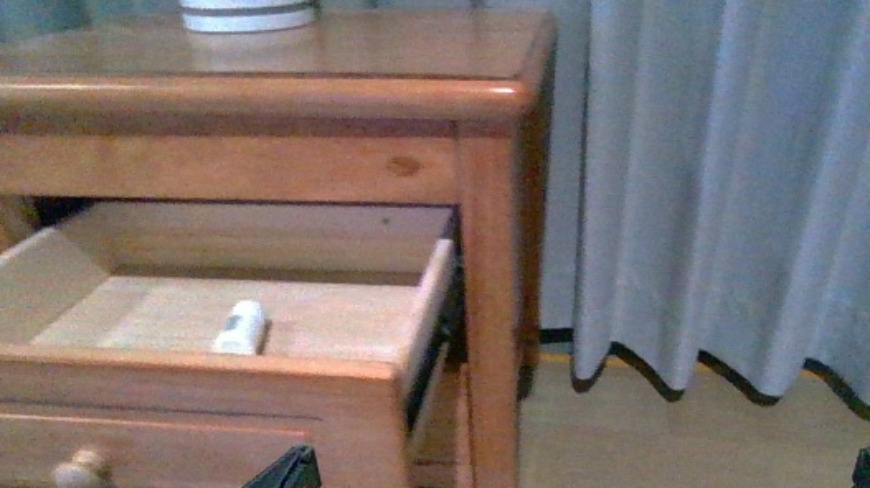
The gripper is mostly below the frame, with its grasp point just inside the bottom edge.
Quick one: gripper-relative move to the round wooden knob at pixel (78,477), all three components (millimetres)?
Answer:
261 millimetres left, 187 millimetres down, 196 millimetres forward
